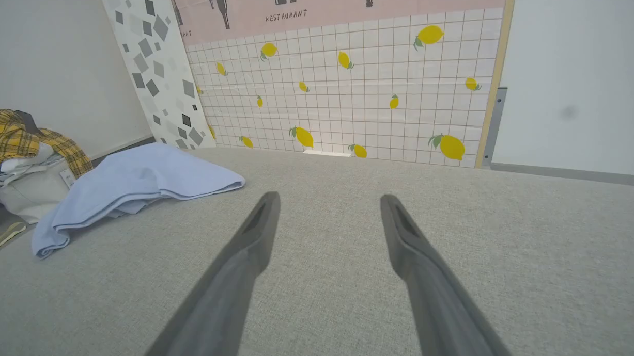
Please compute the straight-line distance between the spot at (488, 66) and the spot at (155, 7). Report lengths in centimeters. Roughly 137 cm in a straight line.
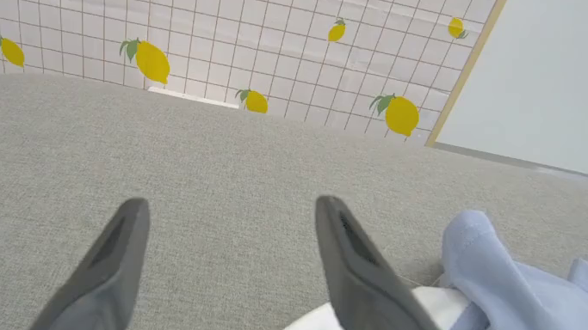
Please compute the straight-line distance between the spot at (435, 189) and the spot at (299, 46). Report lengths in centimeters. Roughly 60 cm in a straight line.
